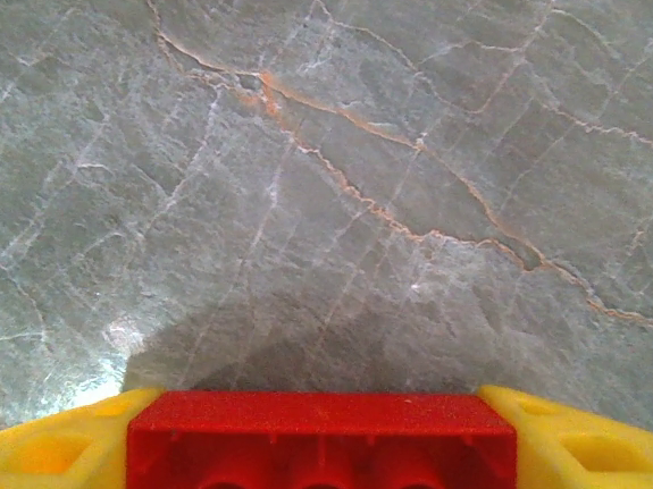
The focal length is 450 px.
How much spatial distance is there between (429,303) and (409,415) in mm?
25

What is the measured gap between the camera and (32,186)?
95 mm

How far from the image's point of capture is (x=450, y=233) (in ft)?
0.317

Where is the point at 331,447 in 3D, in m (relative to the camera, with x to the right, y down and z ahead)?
(0.001, 0.034, 0.074)

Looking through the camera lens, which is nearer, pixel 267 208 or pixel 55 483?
pixel 55 483

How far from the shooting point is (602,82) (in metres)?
0.098

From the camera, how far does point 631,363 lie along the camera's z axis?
3.78 inches

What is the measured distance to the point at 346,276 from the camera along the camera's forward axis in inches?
3.77

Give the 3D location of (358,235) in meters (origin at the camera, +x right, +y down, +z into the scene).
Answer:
(0.007, -0.002, 0.096)

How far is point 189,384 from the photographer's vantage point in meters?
0.094

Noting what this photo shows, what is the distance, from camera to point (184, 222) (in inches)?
3.77

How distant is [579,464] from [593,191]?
6.0 centimetres

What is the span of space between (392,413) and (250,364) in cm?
3.2

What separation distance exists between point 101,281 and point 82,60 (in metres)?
0.049

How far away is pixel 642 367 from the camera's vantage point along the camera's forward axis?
96 mm

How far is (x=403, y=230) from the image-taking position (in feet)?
0.316

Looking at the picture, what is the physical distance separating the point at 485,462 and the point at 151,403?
0.199 ft

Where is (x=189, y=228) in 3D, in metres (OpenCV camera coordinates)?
(-0.030, -0.003, 0.096)

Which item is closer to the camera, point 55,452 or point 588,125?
point 55,452

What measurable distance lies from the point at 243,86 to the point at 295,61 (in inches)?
0.50

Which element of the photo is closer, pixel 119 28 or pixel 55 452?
pixel 55 452
